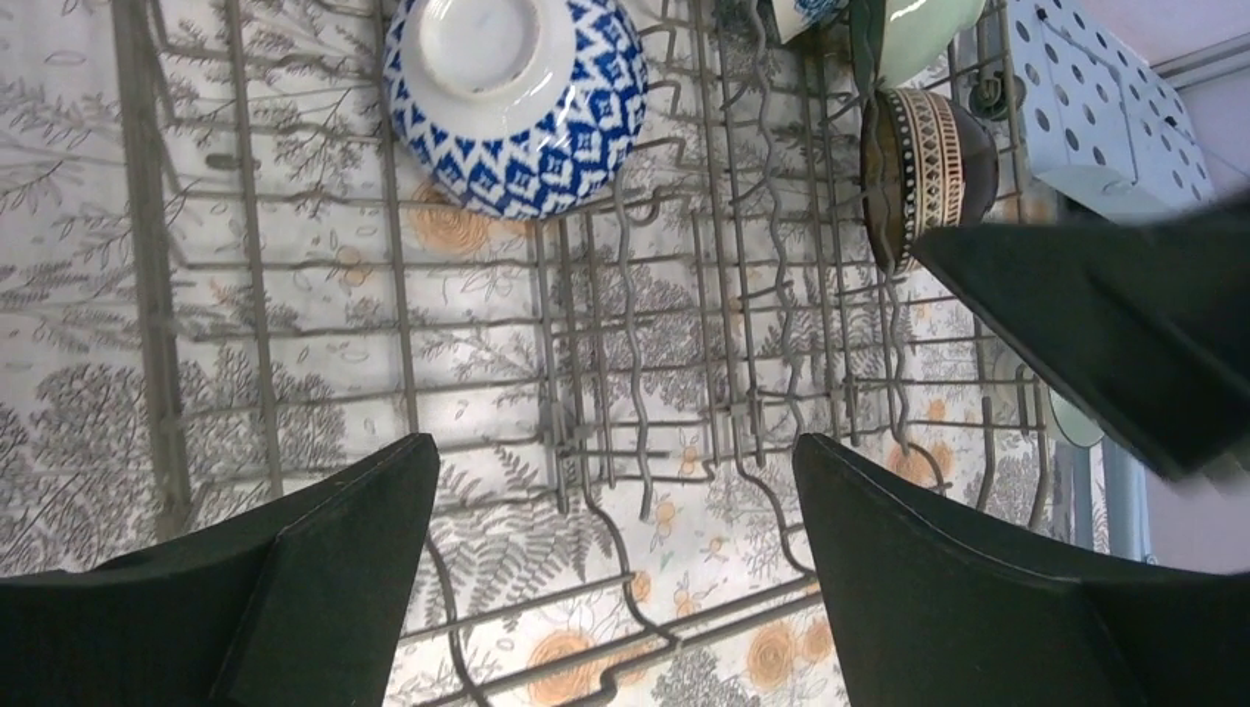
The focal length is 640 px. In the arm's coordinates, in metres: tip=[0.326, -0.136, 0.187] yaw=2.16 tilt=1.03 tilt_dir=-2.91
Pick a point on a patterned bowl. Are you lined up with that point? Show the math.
Patterned bowl: pixel (513, 77)
Where the gripper would land, going straight down: (434, 419)
Error right in the image: about 0.002 m
Error up in the image: about 0.126 m
Image right, in the arm's axes = (cos(yaw), sin(yaw)) = (cos(2.16), sin(2.16)) = (-0.556, 0.831)
Image up, in the arm's axes = (-sin(yaw), cos(yaw)) = (-0.831, -0.556)
Move = error right * image right + error up * image up = 0.002 * (-0.556, 0.831) + 0.126 * (-0.831, -0.556) = (-0.106, -0.068) m
Goal = tip + move = (0.326, -0.136) + (-0.106, -0.068) = (0.220, -0.204) m
Length of the move = sqrt((-0.106)^2 + (-0.068)^2) = 0.126 m
Lined up (within 0.02 m)? 0.126 >= 0.02, so no
